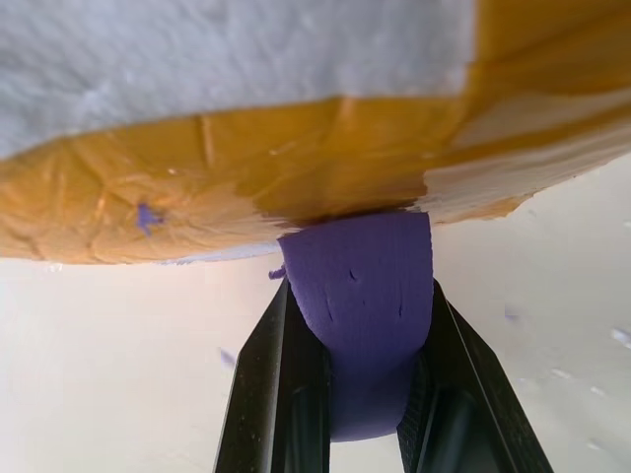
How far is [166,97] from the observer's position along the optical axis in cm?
4.3

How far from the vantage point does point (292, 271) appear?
0.210 feet

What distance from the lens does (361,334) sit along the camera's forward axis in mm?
64

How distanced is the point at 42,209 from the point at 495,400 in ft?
0.249

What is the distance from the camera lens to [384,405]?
0.070 m

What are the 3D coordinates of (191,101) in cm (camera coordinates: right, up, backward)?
(-1.4, 1.5, -4.3)

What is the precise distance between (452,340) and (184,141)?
53 mm

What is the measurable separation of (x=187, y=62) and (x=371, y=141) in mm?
24

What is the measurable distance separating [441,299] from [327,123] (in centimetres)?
4.5

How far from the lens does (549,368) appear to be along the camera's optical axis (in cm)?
17.8

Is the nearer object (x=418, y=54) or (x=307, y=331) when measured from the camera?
(x=418, y=54)

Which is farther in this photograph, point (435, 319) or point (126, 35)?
point (435, 319)

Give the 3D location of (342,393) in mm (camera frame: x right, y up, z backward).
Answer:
(5, -27, -68)

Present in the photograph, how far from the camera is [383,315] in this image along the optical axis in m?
0.063

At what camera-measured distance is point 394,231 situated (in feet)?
0.203

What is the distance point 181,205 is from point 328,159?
25 mm

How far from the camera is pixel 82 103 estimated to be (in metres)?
0.043

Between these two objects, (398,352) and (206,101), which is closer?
(206,101)

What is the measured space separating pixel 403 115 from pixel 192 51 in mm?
25

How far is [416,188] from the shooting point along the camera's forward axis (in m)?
0.060

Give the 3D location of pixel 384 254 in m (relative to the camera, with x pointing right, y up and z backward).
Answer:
(0.011, -0.003, -0.062)
